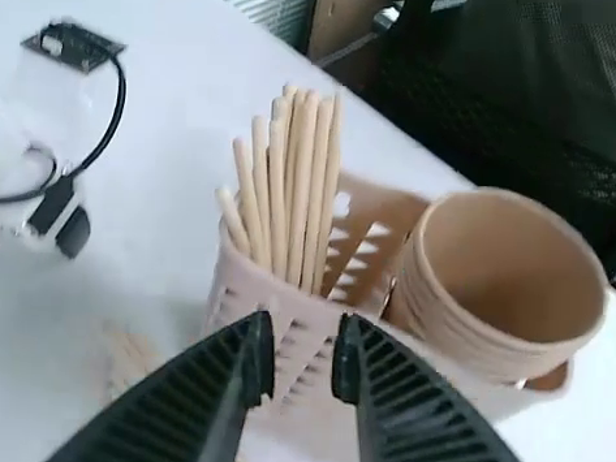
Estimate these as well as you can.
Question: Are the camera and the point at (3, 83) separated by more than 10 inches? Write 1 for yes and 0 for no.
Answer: 1

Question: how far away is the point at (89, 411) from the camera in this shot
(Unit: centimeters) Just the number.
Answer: 33.0

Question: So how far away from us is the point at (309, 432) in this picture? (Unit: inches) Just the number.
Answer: 14.0

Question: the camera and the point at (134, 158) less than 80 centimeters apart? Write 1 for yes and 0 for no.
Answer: 1

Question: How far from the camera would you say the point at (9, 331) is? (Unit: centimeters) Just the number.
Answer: 34.1

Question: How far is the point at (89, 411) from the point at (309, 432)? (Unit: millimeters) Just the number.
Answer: 127

